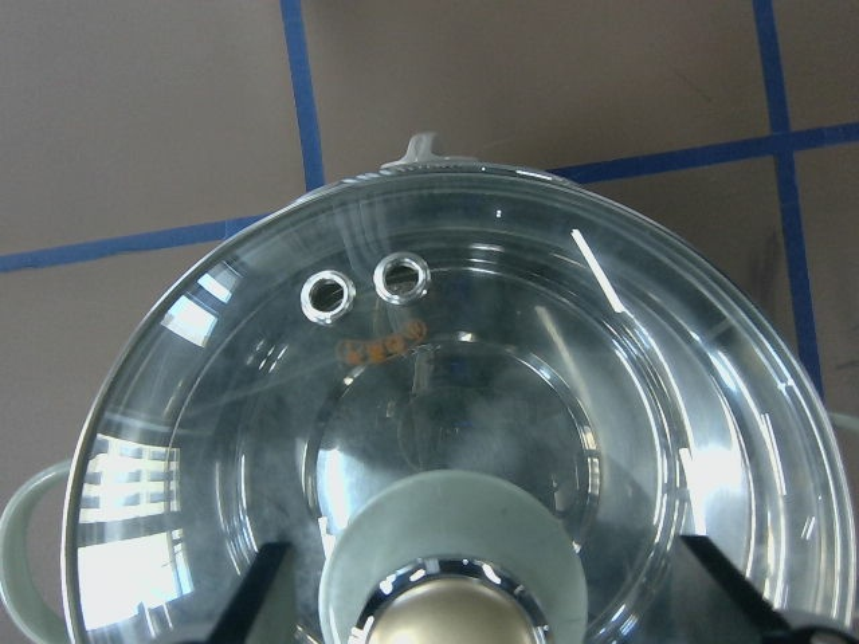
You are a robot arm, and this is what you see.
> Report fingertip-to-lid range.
4.6 inches.
